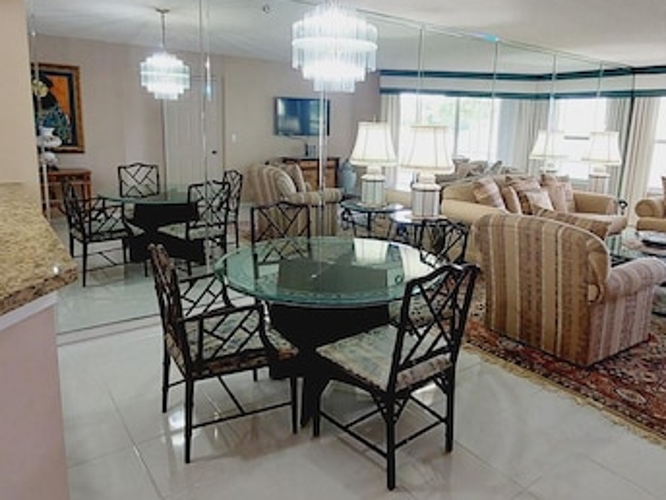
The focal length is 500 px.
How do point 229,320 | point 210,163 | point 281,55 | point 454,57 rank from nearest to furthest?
point 229,320
point 210,163
point 281,55
point 454,57

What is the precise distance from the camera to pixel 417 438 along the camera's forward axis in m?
2.42

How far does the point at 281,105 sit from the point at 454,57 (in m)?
2.73

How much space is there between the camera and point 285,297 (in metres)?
2.20

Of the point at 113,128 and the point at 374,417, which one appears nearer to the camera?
the point at 374,417

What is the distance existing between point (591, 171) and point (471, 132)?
177 centimetres

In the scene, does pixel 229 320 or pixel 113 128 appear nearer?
pixel 229 320

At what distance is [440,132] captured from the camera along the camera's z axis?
3.68 m

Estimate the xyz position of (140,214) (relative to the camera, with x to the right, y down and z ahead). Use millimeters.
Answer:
(-1615, -318, 4328)

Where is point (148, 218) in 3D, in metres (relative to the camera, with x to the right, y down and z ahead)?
(-1.55, -0.29, 4.33)

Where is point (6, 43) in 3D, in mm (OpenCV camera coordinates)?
(-1738, -1114, 2722)

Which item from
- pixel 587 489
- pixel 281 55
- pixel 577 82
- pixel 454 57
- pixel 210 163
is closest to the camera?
pixel 587 489

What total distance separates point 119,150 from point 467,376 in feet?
11.5

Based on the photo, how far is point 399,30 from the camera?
5124 millimetres

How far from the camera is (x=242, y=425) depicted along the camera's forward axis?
2.50 m

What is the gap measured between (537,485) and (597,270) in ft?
4.23

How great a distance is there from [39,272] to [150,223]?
327 cm

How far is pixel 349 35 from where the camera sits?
10.2 feet

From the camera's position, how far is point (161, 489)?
210cm

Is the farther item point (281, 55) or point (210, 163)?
point (281, 55)

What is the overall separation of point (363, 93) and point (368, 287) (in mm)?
5054

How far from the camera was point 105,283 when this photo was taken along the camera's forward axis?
4228mm

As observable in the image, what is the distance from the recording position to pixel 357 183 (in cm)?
661
